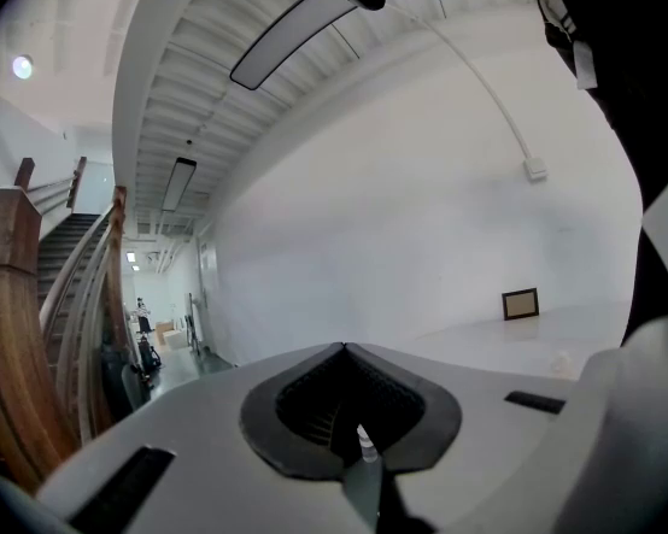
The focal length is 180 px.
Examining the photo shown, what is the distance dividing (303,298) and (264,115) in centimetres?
167.2

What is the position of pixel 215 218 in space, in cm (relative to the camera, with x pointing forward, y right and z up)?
(236.0, -174.0, 68.2)

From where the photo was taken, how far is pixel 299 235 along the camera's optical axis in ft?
4.10

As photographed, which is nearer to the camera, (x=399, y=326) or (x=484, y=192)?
(x=484, y=192)

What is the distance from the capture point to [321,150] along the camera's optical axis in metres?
1.09

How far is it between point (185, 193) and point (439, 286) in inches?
134.00

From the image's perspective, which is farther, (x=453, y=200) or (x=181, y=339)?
(x=181, y=339)

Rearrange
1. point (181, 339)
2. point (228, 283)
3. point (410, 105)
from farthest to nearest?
point (181, 339) > point (228, 283) > point (410, 105)

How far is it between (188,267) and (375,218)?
171.91 inches

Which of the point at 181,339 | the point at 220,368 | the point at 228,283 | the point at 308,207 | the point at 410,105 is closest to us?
the point at 410,105

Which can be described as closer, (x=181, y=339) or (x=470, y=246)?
(x=470, y=246)

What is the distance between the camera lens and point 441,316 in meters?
0.73

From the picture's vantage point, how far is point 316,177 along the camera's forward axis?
1127 millimetres

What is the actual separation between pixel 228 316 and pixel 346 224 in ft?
6.79

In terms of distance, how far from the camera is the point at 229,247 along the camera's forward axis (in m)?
2.02

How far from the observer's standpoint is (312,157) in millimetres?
1139

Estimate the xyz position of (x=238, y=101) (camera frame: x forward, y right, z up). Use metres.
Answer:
(1.095, -0.832, 1.373)

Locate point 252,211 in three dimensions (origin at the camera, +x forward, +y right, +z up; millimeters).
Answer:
(1652, -797, 532)

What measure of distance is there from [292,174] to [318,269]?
764 millimetres

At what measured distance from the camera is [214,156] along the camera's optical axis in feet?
5.56

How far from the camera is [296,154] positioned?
1.24m

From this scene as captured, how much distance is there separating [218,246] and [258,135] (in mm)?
1511

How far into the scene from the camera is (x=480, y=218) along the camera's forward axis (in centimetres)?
60.4
